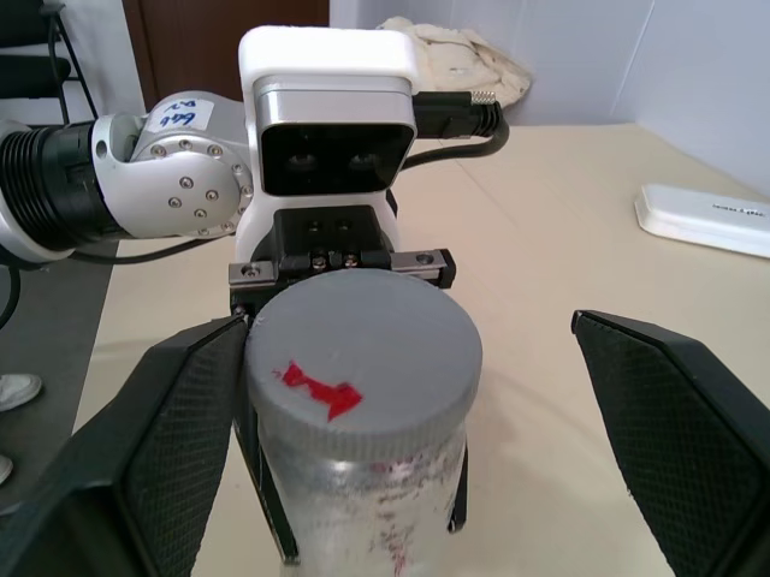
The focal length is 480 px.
Grasp planning: width of the grey lid? A rough figure will do. Don't use digits.
=> Four centimetres.
